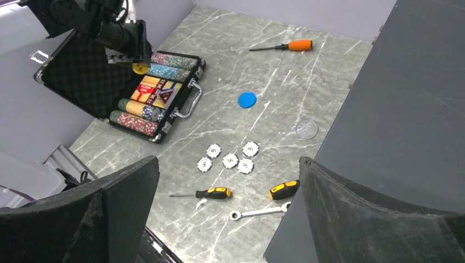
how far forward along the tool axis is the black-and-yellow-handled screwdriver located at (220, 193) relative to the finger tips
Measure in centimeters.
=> 15.3 centimeters
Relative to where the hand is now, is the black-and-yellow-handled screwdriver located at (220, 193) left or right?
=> left
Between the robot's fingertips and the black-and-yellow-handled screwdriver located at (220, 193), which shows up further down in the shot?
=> the black-and-yellow-handled screwdriver located at (220, 193)
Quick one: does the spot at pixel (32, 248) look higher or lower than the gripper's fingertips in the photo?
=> lower
